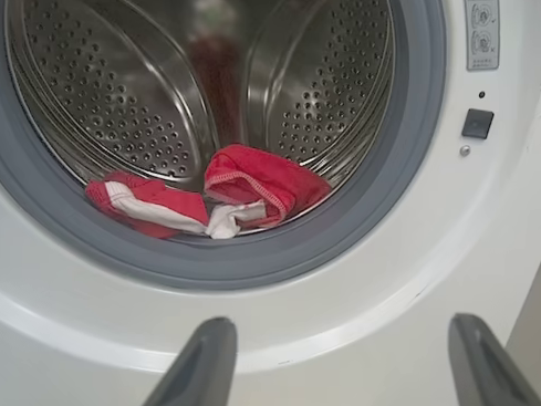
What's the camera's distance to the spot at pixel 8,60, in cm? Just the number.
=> 41.1
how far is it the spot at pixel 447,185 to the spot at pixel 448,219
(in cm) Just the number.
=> 3.2
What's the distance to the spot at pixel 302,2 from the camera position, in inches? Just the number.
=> 27.7
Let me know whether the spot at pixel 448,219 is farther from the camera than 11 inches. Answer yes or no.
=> Yes.
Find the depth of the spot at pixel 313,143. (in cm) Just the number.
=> 79.1
